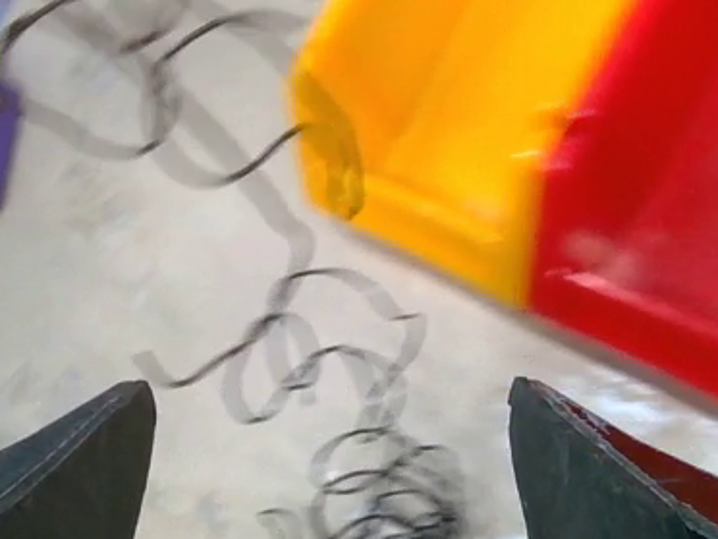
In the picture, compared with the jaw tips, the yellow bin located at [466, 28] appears higher.
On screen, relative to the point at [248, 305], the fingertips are lower.
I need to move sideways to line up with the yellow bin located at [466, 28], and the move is 7 cm right.
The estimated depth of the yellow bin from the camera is 37 cm.
